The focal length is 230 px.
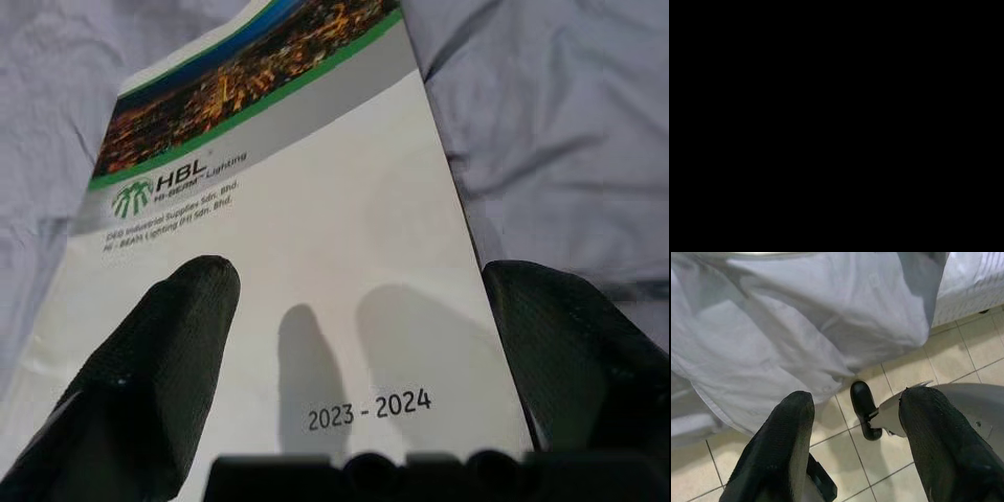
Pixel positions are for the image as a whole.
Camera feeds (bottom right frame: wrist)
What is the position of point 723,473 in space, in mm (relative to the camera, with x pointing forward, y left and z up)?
(600, 308, -260)

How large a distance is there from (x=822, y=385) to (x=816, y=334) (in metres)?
0.070

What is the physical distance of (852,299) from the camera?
0.167 meters

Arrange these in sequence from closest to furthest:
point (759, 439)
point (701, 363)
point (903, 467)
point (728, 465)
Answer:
point (759, 439) → point (701, 363) → point (728, 465) → point (903, 467)

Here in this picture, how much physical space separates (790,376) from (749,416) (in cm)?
7.1

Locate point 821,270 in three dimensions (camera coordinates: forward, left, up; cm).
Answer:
(15.5, 1.1, 7.5)

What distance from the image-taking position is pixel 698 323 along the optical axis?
0.164 m

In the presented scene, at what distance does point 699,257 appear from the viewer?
13.9cm

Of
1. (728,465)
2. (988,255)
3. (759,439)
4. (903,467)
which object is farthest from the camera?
(903,467)

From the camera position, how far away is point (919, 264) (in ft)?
0.632

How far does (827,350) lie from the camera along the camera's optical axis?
0.200 m

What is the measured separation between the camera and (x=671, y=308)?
0.515ft

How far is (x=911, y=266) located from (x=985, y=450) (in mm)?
174

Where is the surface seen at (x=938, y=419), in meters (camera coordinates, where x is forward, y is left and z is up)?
(0.070, -0.032, -0.014)

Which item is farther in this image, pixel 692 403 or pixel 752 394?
pixel 692 403

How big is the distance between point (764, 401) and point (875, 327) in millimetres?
130

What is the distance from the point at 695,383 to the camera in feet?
0.650

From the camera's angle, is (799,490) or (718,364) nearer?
(799,490)

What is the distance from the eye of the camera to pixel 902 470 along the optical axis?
72.8 centimetres

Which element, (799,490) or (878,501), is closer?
(799,490)

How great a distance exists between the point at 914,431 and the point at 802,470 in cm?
4.4

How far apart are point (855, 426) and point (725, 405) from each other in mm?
522

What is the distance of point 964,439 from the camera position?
0.062 m
